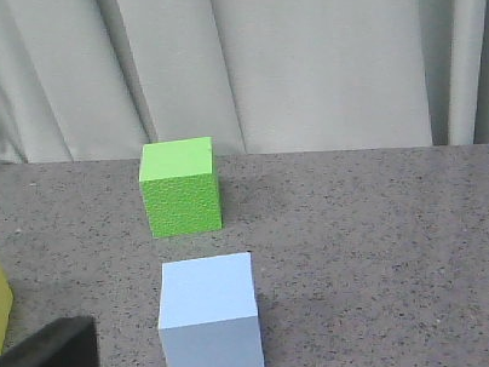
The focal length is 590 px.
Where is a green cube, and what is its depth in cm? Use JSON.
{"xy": [177, 177], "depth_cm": 48.6}
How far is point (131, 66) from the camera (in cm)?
58.3
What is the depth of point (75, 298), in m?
0.465
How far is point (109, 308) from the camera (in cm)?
45.4
